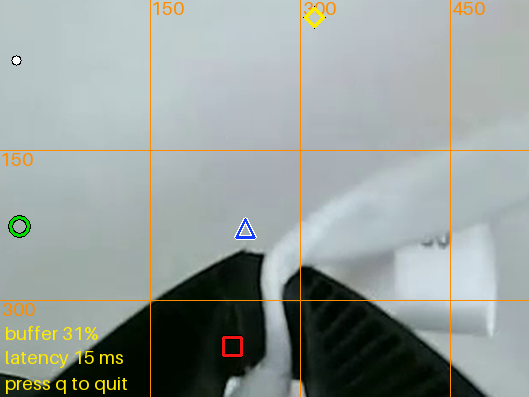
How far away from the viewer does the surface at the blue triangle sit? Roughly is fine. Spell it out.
thirty-one centimetres
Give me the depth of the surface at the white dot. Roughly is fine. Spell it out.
thirty-six centimetres
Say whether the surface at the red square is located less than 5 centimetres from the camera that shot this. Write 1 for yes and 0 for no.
0
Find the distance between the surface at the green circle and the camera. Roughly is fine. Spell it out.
thirty-five centimetres
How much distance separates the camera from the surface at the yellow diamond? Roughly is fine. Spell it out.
thirty-two centimetres
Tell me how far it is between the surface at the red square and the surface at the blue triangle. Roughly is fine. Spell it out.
nineteen centimetres
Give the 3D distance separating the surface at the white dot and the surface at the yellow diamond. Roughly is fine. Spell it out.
fourteen centimetres
